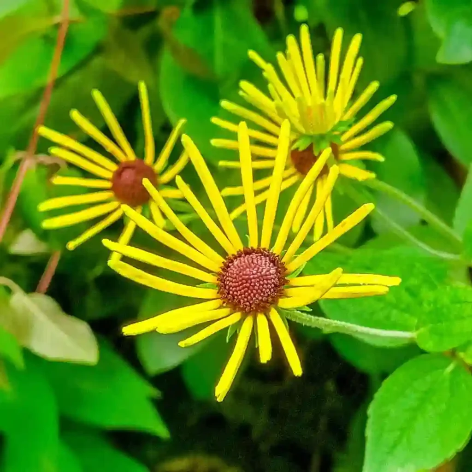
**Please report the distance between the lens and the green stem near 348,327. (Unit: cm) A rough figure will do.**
22 centimetres

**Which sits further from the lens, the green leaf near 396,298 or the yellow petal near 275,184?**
the green leaf

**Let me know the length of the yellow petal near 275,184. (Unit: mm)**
27 millimetres

